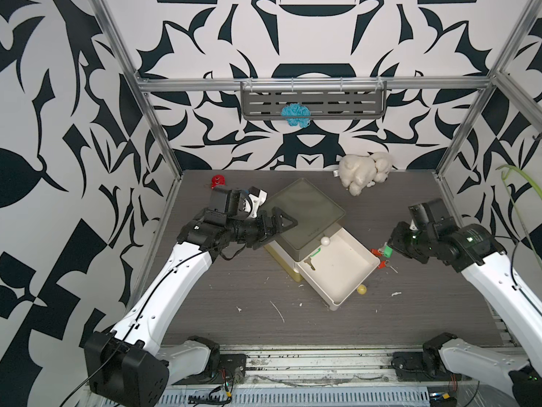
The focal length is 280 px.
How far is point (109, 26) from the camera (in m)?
0.793
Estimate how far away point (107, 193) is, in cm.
82.2
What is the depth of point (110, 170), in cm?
83.2
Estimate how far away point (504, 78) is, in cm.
89.3
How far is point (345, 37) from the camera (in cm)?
84.9
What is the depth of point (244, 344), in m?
0.798
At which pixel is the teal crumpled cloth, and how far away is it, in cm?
(295, 114), 92.5 cm
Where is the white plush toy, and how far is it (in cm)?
(356, 172), 110.5 cm
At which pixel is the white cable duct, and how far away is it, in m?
(230, 396), 0.695 m
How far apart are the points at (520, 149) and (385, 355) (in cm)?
72.9
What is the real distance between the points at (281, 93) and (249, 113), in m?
0.140
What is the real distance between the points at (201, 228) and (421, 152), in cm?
101.2
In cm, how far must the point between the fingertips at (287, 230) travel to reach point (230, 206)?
19.3
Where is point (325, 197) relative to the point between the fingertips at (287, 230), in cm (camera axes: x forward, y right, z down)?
13.4, 11.4, -8.9
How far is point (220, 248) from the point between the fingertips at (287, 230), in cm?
22.4
